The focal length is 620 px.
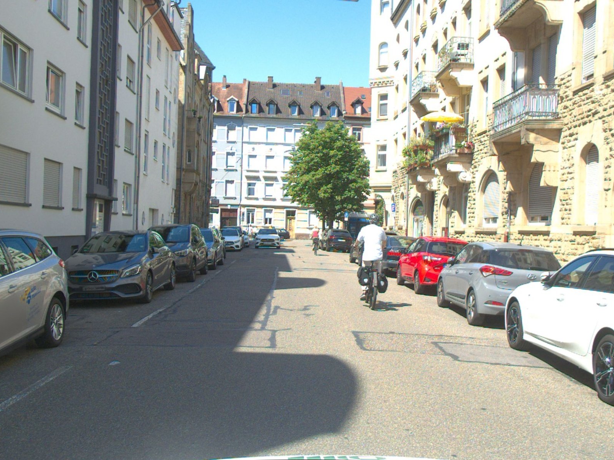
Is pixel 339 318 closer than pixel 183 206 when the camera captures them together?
Yes

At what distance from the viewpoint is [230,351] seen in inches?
298

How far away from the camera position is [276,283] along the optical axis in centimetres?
1718

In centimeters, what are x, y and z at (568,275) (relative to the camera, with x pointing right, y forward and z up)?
(327, 778, -54)

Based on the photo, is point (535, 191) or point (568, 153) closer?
point (568, 153)

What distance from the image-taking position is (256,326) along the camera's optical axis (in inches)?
386

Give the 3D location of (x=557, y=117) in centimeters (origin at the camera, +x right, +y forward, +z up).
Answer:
(717, 1775, 306)

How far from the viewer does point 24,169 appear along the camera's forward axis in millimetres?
17257

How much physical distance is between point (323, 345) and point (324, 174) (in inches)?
1946

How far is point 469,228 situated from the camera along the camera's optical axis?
2549 cm

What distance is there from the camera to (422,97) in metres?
31.3

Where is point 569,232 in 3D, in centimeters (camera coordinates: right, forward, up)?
(711, 1684, -6)

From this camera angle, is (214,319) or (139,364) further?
(214,319)

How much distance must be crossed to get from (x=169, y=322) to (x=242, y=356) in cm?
311

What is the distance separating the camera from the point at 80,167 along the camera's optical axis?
21875 millimetres

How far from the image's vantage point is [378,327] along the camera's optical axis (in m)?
9.93

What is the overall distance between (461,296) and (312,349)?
507 centimetres

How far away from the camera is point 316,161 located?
54.3 meters

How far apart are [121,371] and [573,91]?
1463 centimetres

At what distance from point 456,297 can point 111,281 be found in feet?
22.3

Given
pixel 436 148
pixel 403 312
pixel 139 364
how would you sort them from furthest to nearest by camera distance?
pixel 436 148 → pixel 403 312 → pixel 139 364

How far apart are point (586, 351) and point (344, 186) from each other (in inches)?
1903

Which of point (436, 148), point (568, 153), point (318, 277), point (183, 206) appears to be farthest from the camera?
point (183, 206)
